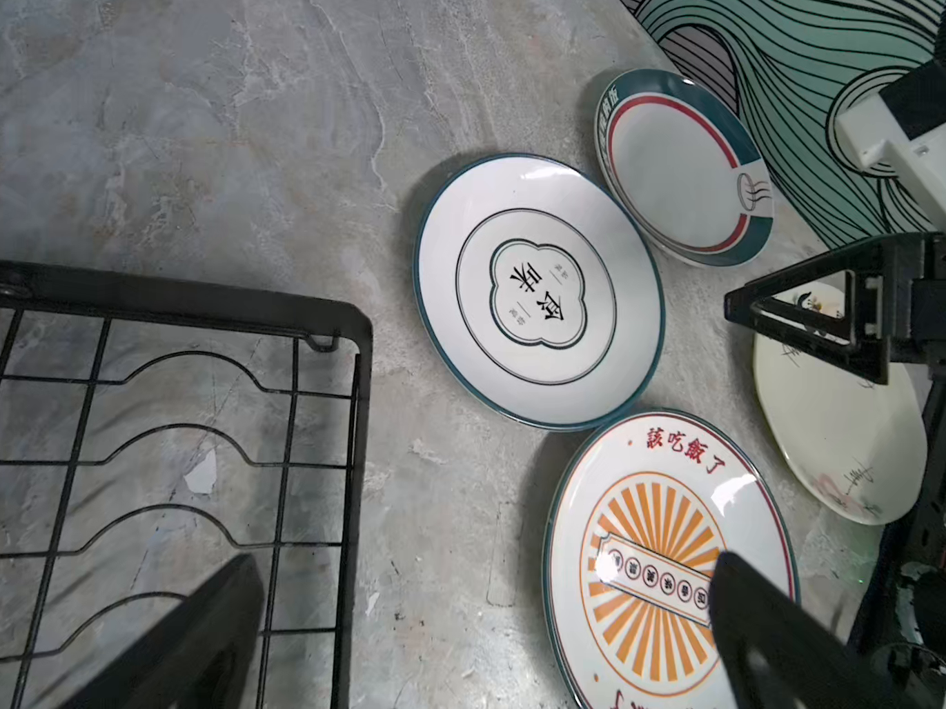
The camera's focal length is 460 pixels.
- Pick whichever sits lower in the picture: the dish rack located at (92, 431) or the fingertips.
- The fingertips
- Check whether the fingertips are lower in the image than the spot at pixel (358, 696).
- No
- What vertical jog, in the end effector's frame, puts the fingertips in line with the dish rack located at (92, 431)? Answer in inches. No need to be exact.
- 3in down
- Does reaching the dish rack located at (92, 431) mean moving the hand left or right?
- Left
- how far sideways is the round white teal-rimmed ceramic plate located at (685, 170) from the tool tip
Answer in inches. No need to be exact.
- 8in to the right
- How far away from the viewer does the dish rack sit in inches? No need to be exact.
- 9in
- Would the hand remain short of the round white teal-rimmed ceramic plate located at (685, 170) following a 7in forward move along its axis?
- Yes
